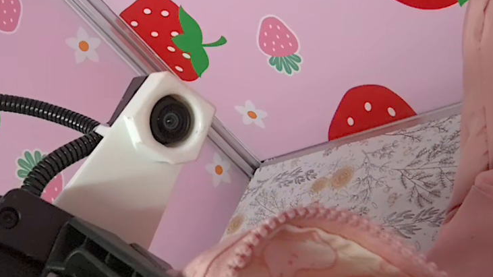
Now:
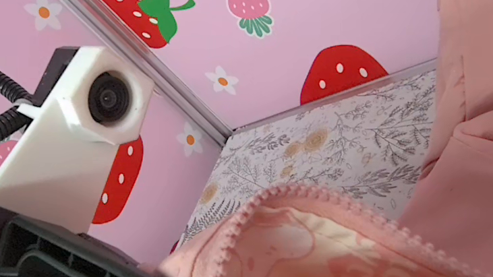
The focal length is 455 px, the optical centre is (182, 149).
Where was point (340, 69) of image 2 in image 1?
[369, 107]
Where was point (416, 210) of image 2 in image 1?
[439, 253]
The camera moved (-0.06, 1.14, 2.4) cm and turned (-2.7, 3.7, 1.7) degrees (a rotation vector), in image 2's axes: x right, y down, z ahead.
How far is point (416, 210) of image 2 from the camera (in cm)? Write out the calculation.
In image 1: (439, 253)
Lens distortion: small, but non-square pixels can throw off triangulation
Depth: about 35.0 cm
